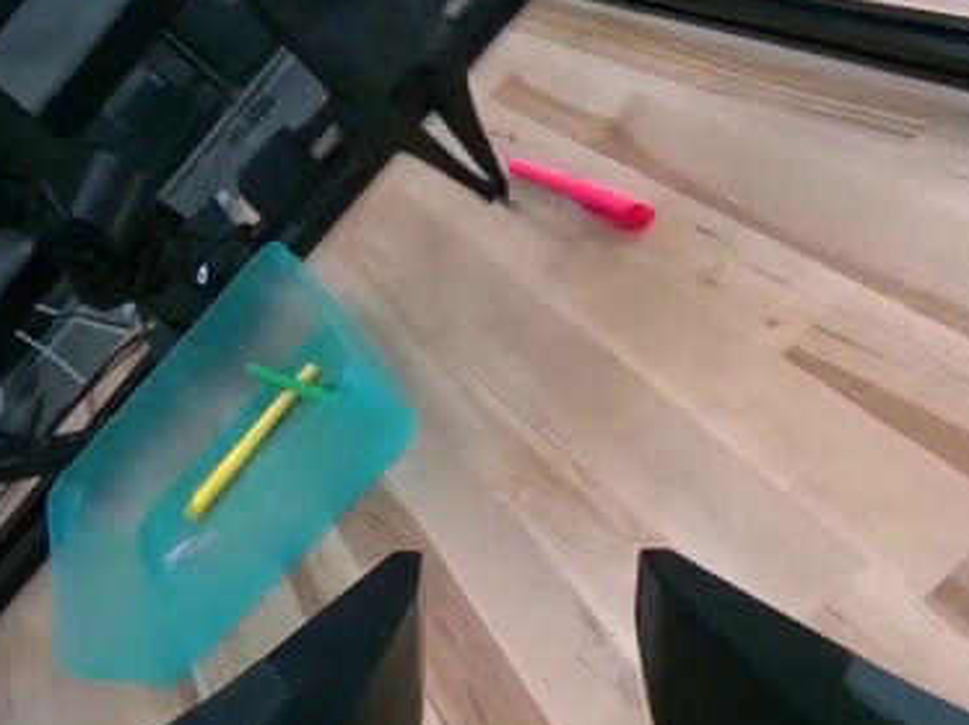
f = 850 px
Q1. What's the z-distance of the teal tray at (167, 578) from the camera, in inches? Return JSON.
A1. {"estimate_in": 23}

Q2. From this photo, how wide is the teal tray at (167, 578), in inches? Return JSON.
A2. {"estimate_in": 10}

